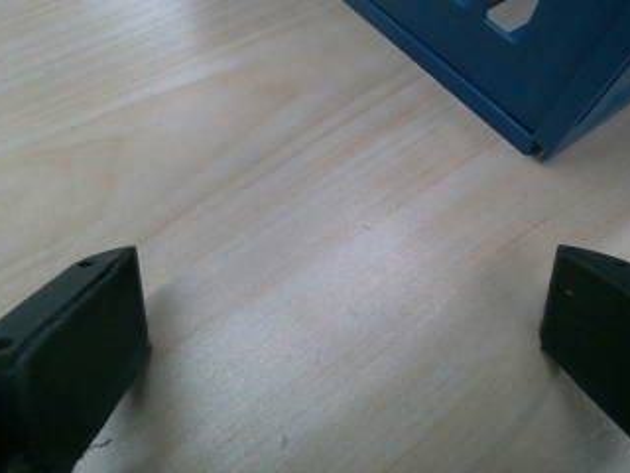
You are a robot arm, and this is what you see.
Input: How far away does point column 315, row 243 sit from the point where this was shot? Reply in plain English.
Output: From the viewpoint of this photo, point column 315, row 243 is 4.5in away.
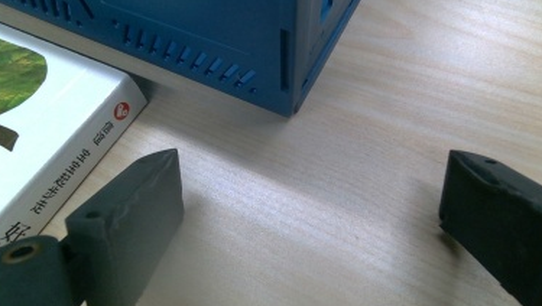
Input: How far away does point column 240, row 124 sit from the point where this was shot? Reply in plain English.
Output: From the viewpoint of this photo, point column 240, row 124 is 4.7in away.
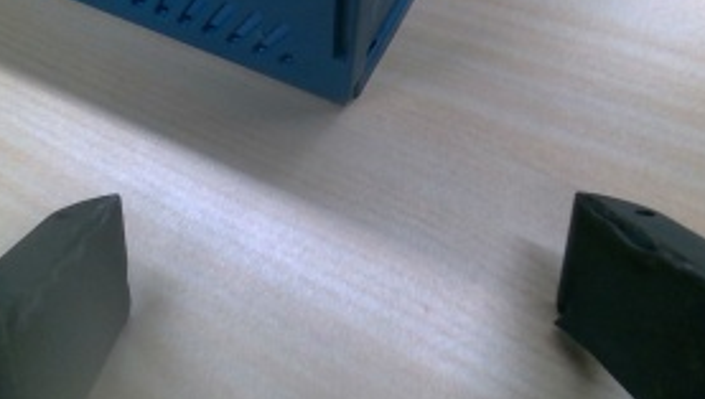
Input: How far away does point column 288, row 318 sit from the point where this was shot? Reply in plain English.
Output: From the viewpoint of this photo, point column 288, row 318 is 4.1in away.
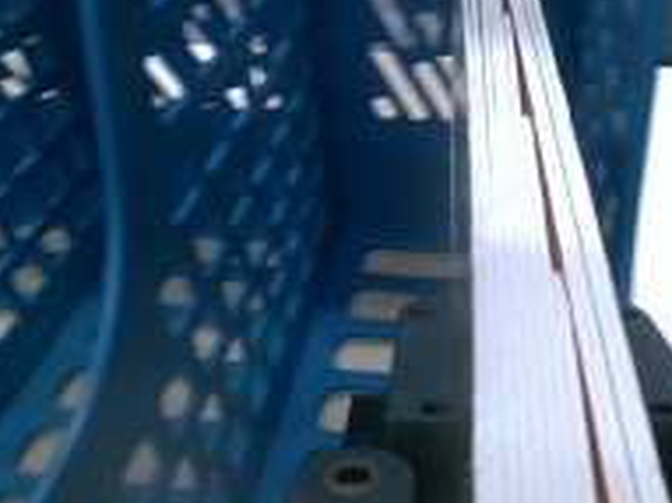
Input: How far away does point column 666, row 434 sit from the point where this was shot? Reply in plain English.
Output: From the viewpoint of this photo, point column 666, row 434 is 3.0in away.
